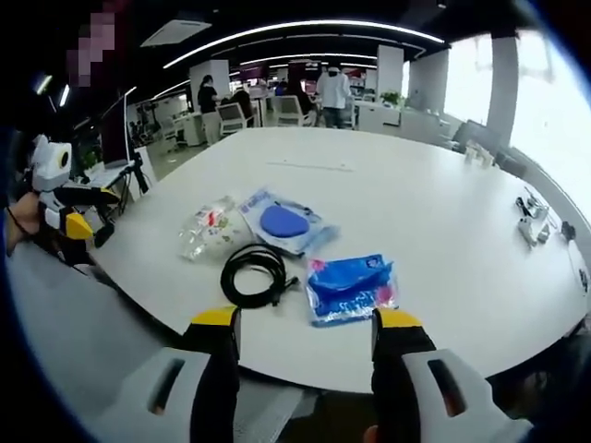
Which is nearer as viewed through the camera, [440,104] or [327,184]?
[327,184]

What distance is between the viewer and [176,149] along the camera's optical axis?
3.687 meters

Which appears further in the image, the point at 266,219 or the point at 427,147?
the point at 427,147

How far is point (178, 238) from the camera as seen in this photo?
376 millimetres

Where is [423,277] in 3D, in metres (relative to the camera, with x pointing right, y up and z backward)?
(0.205, -0.090, -0.285)

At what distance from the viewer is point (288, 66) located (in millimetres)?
2550

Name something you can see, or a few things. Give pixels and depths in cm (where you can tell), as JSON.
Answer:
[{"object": "table", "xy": [443, 185], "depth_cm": 53.9}, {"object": "cable", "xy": [254, 274]}, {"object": "bag", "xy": [282, 221], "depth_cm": 39.0}]

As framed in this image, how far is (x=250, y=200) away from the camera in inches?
17.10

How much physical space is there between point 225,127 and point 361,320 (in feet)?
10.656

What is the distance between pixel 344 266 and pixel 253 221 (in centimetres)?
21.1

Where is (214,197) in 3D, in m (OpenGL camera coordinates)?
(-0.249, 0.078, -0.498)

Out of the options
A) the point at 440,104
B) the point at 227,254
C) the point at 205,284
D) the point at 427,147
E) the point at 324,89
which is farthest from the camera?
the point at 440,104

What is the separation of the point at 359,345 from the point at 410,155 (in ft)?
2.641

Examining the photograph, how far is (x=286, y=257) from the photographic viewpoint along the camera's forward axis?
33.2 centimetres

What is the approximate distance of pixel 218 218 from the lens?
335mm

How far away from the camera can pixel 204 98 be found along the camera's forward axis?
2.642 metres

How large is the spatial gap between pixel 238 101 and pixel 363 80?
3875 millimetres

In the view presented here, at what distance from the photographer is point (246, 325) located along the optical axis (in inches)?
9.42
